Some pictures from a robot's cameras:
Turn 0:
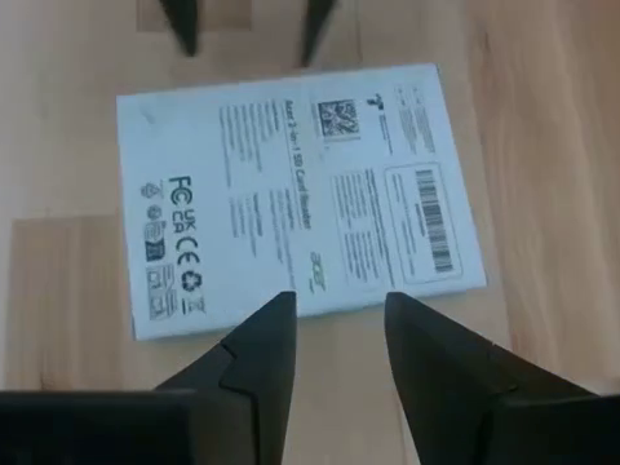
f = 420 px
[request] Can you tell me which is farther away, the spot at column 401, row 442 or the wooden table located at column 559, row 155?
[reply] The wooden table located at column 559, row 155.
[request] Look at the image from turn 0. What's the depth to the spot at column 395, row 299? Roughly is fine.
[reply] 10 cm.
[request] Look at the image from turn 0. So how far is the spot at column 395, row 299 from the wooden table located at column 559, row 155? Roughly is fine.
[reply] 12 cm.
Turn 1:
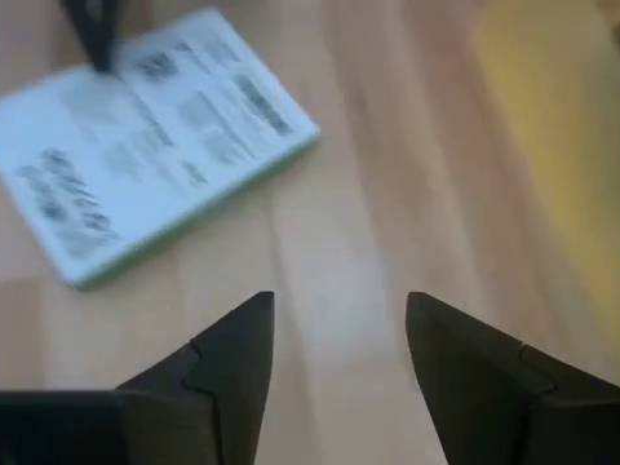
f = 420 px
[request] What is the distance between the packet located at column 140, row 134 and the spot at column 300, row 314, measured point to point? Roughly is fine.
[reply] 10 cm.
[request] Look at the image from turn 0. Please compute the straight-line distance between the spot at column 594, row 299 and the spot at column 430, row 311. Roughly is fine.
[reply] 11 cm.
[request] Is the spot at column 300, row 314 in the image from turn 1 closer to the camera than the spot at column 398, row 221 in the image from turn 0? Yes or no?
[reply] No.
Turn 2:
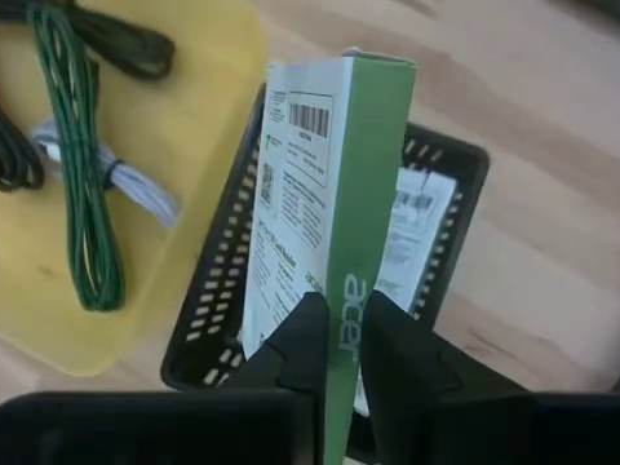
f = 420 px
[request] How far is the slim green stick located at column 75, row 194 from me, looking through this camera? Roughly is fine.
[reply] 23 cm.
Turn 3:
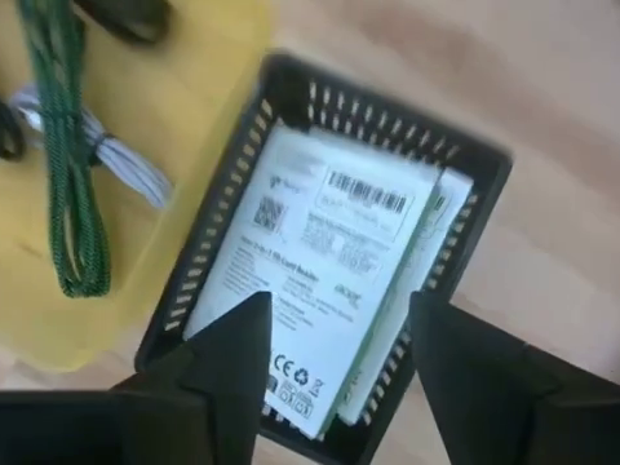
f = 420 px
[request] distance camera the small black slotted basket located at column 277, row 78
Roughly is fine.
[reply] 17 cm.
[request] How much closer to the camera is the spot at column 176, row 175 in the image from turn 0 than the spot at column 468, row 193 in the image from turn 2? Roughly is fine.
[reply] 6 cm.
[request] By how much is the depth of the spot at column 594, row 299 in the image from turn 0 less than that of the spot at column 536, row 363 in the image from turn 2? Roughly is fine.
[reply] 8 cm.
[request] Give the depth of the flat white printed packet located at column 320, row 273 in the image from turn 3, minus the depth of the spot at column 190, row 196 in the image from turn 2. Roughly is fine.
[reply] -9 cm.
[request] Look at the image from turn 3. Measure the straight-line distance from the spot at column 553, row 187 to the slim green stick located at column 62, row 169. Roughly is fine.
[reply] 26 cm.
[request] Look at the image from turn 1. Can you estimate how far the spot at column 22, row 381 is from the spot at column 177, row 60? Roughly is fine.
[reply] 15 cm.
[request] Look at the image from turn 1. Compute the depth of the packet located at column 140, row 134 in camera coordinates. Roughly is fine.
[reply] 18 cm.
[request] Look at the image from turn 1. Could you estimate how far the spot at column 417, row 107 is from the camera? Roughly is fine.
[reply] 22 cm.
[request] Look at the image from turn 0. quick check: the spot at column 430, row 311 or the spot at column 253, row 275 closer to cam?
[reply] The spot at column 430, row 311.
